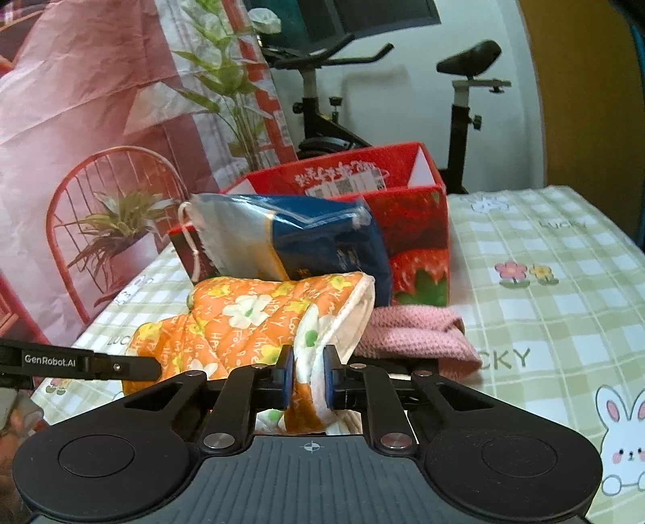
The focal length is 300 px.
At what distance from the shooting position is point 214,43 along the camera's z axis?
28.26 inches

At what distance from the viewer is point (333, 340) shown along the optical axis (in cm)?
14.3

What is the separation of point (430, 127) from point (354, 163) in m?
0.930

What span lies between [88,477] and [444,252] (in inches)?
11.00

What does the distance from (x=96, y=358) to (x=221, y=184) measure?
0.813 m

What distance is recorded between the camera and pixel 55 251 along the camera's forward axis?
0.497 meters

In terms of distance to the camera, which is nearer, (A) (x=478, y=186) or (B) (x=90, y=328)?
(B) (x=90, y=328)

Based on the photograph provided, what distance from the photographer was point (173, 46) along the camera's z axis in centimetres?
61.5

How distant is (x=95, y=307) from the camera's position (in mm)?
596

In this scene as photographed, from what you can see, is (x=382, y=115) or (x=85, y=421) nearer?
(x=85, y=421)

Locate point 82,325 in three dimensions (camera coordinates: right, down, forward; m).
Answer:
(-0.540, 0.106, 0.569)

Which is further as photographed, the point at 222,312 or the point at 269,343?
the point at 222,312

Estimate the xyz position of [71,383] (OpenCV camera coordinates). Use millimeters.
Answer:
(-372, 160, 343)

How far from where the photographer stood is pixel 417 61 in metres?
0.951

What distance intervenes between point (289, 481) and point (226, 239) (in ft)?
0.736

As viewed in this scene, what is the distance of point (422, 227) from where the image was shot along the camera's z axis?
0.799 ft

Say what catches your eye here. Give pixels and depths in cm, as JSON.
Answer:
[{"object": "pink cloth", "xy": [415, 331], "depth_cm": 20.6}, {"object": "drawstring bag", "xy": [290, 242], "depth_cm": 21.6}]

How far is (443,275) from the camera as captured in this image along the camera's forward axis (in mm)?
265
